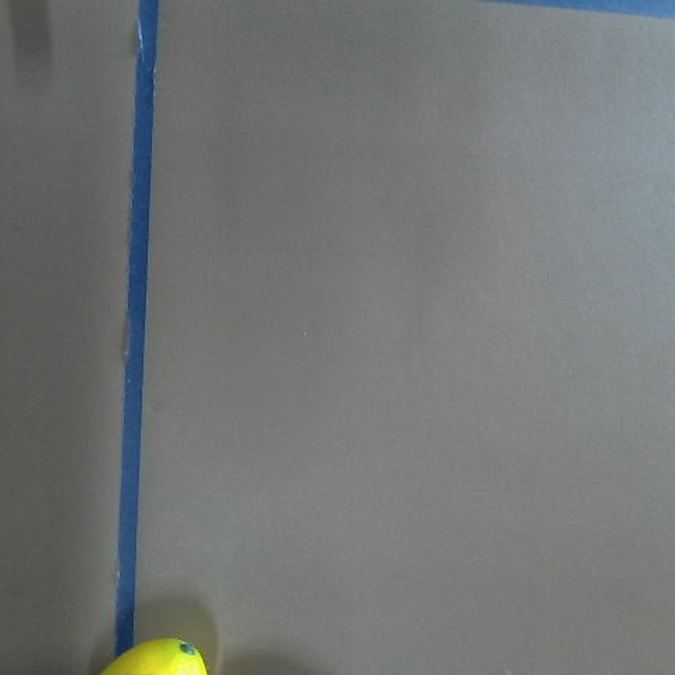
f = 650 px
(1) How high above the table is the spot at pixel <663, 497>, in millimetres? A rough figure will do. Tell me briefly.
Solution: It's 0 mm up.
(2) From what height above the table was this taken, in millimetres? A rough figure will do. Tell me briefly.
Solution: The camera is at 346 mm.
